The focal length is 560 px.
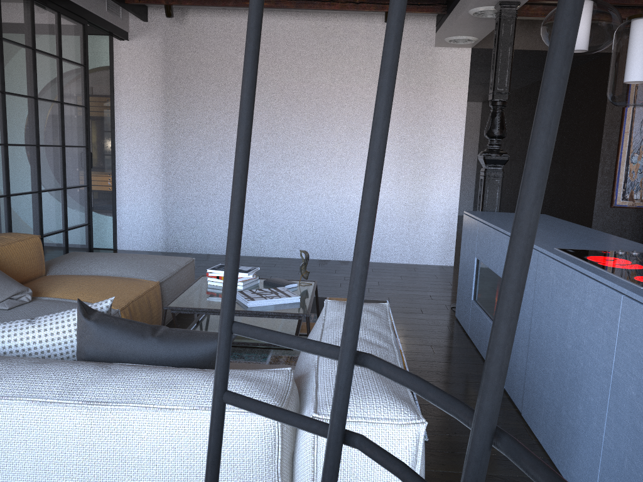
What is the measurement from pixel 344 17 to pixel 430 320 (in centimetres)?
358

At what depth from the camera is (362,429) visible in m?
1.24

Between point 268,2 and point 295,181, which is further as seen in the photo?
point 295,181

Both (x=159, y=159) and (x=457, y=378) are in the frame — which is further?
(x=159, y=159)

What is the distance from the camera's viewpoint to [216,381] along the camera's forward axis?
46cm

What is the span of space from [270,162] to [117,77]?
196 centimetres

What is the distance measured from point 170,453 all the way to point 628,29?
7.03 ft

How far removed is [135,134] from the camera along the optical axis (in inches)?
250

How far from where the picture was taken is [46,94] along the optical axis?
15.1ft

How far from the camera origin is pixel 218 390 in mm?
460

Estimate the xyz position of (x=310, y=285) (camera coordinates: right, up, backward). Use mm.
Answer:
(-69, -254, -3484)

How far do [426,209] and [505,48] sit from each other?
241 cm

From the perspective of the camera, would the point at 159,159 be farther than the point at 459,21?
Yes

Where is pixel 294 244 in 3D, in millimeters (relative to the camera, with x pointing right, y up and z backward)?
(-318, 2, -6476)

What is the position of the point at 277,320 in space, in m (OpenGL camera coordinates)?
(-0.27, -0.47, -3.44)

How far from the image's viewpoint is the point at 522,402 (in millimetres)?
2709

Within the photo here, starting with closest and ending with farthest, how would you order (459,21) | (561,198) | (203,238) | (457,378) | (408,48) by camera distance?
(457,378) < (459,21) < (408,48) < (203,238) < (561,198)

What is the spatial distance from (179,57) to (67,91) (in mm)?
1592

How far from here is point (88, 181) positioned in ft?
17.8

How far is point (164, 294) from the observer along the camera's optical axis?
12.3ft

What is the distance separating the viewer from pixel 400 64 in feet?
20.0

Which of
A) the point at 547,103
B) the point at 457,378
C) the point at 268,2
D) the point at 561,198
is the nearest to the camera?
the point at 547,103

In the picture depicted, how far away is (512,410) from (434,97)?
4168 mm
